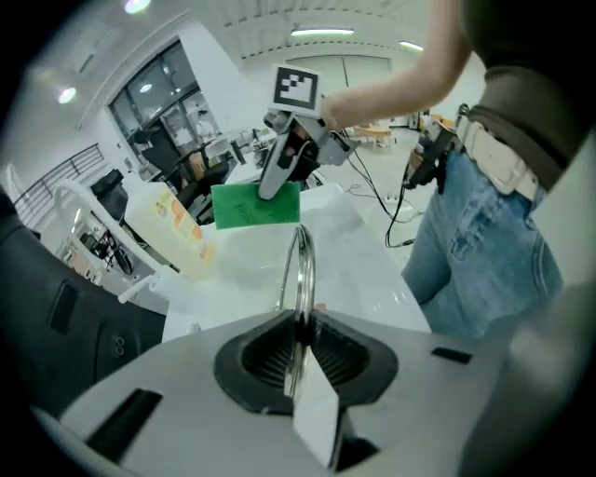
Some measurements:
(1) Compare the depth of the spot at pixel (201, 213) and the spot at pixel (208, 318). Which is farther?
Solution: The spot at pixel (201, 213) is further.
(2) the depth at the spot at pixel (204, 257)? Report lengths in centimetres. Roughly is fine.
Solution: Maybe 28 centimeters.
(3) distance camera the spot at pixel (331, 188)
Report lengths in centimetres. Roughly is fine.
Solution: It's 41 centimeters away.
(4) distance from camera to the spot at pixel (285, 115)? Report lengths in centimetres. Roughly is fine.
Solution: The camera is 15 centimeters from the spot at pixel (285, 115).
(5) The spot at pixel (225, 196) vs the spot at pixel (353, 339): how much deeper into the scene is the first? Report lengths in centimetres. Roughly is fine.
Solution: Close to 14 centimeters.
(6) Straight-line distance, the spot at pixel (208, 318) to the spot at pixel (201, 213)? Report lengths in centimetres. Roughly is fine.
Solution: Best guess: 153 centimeters.
